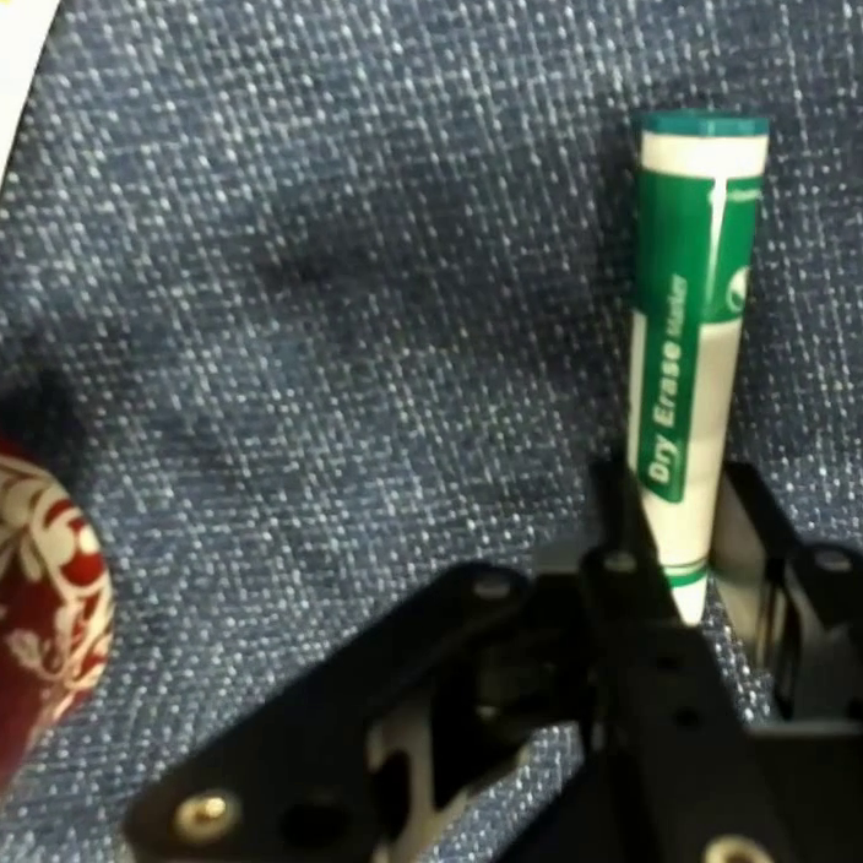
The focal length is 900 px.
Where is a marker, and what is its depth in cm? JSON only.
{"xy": [704, 147], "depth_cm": 13.8}
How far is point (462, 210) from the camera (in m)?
0.155
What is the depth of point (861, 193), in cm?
15.7
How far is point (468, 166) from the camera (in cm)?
15.2
